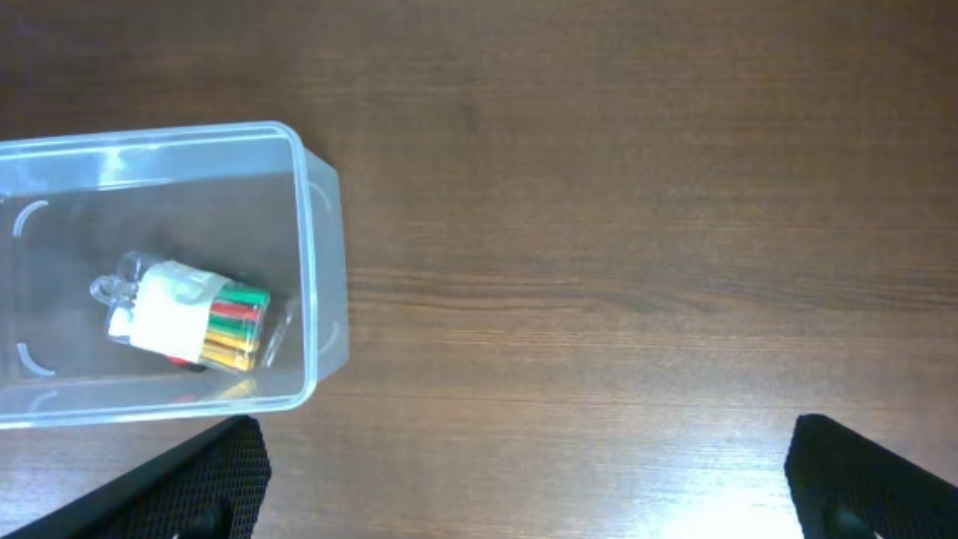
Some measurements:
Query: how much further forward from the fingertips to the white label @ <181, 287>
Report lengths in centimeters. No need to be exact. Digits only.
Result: 28
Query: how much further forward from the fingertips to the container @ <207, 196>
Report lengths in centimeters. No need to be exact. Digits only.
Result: 35
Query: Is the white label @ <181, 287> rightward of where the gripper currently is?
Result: no
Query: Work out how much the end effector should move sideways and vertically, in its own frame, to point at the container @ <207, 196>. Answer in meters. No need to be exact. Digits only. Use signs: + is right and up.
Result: -0.26, -0.08
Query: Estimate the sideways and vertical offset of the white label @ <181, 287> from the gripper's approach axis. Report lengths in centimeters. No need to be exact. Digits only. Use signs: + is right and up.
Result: -25, -12
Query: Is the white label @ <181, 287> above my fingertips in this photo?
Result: yes
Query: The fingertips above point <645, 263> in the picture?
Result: no
